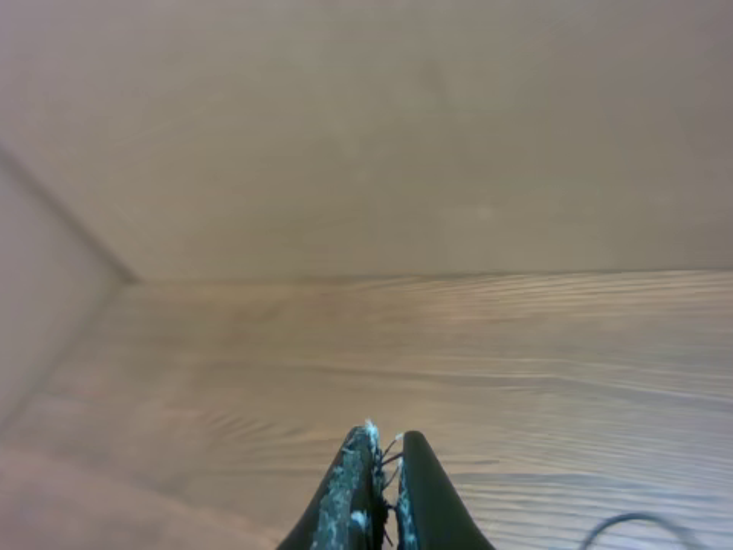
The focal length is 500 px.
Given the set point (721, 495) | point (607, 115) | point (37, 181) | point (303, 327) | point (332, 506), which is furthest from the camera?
point (37, 181)

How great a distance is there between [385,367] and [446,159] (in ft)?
0.907

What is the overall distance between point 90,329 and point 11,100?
472 millimetres

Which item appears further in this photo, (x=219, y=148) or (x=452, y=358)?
(x=219, y=148)

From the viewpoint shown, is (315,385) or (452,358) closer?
(452,358)

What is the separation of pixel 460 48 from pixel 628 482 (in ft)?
1.422

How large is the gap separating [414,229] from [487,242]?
101 mm

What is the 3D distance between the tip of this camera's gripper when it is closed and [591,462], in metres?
0.446

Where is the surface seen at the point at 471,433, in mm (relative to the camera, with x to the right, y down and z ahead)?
(116, 173, 537)

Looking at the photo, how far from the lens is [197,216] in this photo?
33.41 inches

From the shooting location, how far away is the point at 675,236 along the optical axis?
526 millimetres

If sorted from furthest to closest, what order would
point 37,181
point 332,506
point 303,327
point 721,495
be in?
1. point 37,181
2. point 303,327
3. point 721,495
4. point 332,506

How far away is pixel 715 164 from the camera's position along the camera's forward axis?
45.2cm

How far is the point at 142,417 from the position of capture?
0.800m

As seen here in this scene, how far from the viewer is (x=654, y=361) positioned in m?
0.498

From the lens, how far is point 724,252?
0.517 meters

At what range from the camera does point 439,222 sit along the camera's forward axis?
0.648m

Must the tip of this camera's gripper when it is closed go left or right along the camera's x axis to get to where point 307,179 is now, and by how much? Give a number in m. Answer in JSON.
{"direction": "left", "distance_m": 0.084}

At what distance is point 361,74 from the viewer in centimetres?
52.9

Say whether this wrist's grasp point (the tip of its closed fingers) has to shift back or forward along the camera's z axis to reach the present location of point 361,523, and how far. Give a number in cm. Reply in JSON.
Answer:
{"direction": "back", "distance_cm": 3.3}

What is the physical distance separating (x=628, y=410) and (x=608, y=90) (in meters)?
0.310

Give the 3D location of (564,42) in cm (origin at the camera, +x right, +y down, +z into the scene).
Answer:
(17.6, -20.7, 42.5)

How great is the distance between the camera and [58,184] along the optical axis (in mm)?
950

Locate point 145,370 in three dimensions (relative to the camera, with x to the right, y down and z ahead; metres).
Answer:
(-0.381, 0.166, 0.884)

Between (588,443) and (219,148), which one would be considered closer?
(588,443)

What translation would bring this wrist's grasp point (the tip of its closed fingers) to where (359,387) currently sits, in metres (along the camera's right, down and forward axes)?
(-0.013, 0.112, 0.555)

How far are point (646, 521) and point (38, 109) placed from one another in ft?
3.168
